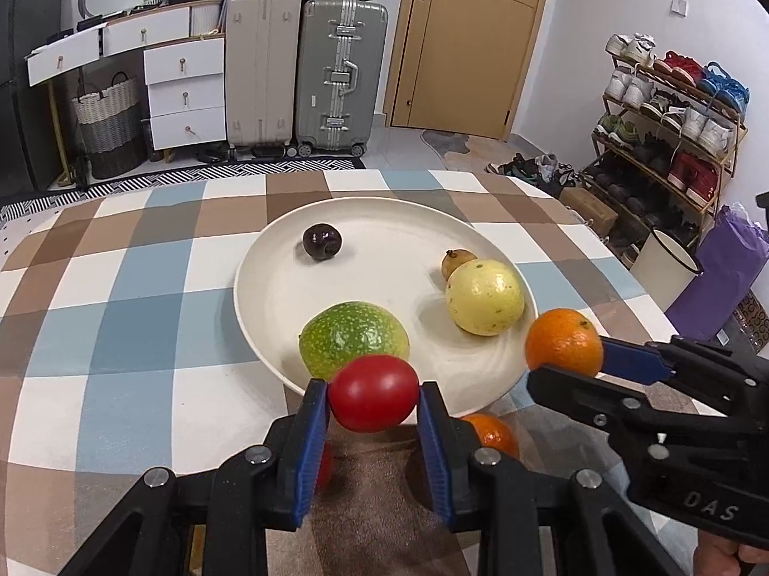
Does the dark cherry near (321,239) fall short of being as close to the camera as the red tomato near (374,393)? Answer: yes
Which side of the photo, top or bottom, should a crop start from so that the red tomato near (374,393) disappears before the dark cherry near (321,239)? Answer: bottom
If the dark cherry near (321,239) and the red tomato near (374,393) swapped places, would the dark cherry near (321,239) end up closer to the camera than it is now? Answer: yes
